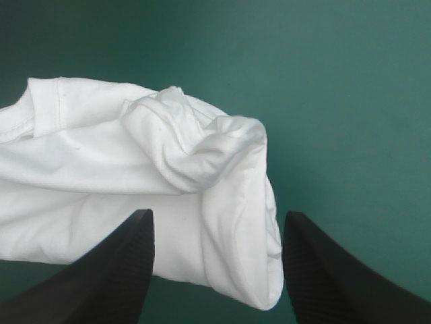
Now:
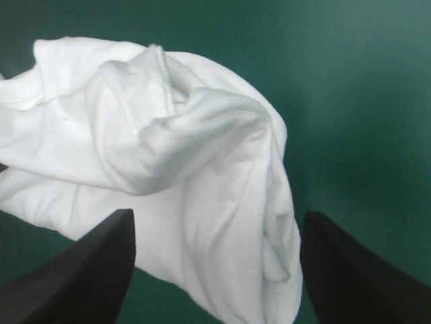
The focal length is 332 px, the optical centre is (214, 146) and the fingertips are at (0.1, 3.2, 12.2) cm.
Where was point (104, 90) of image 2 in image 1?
[153, 117]
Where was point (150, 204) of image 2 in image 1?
[166, 210]
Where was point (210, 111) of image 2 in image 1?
[249, 126]
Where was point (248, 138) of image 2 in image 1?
[252, 151]
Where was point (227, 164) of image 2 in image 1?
[236, 171]
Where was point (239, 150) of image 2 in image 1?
[245, 160]
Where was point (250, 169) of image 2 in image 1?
[253, 174]
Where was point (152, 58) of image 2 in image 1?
[180, 95]
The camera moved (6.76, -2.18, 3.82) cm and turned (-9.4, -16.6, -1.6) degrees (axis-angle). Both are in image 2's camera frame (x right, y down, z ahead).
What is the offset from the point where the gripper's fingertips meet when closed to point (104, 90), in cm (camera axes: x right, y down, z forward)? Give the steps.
Match in image 1: (153, 117)
Lens distortion: small
With the camera's turn undone = (153, 117) rotated by (9.4, 16.6, 1.6) degrees = (251, 61)
Disparity in x = 251 - 104 = 147 px
Pixels from centre = 251 - 214 = 37 px
Depth = (focal length * move right - pixels from centre * move ahead) / disparity = (332 * 6.76 - 37 * 3.82) / 147 = (2244.32 - 141.34) / 147 = 2102.98 / 147 = 14.3 cm
Right of the camera = (x - centre x) * depth / focal length = (104 - 214) * 14.3 / 332 = -4.7 cm
Down from the camera = (y - centre y) * depth / focal length = (90 - 146) * 14.3 / 332 = -2.4 cm
From the fingertips = (right, down, depth) - fingertips = (-4.7, -2.4, 14.3) - (0.1, 3.2, 12.2) = (-4.8, -5.6, 2.1) cm
Would closing now pinch that exact spot? no
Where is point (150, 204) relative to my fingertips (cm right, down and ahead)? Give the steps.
Match in image 1: (166, 210)
Lens distortion: small
With the camera's turn undone = (166, 210) rotated by (9.4, 16.6, 1.6) degrees = (262, 154)
Disparity in x = 262 - 150 = 112 px
Pixels from centre = 262 - 214 = 48 px
Depth = (focal length * move right - pixels from centre * move ahead) / disparity = (332 * 6.76 - 48 * 3.82) / 112 = (2244.32 - 183.36) / 112 = 2060.96 / 112 = 18.4 cm
Right of the camera = (x - centre x) * depth / focal length = (150 - 214) * 18.4 / 332 = -3.5 cm
Down from the camera = (y - centre y) * depth / focal length = (204 - 146) * 18.4 / 332 = 3.2 cm
From the fingertips = (right, down, depth) - fingertips = (-3.5, 3.2, 18.4) - (0.1, 3.2, 12.2) = (-3.6, 0.0, 6.2) cm
Would closing now pinch that exact spot? no
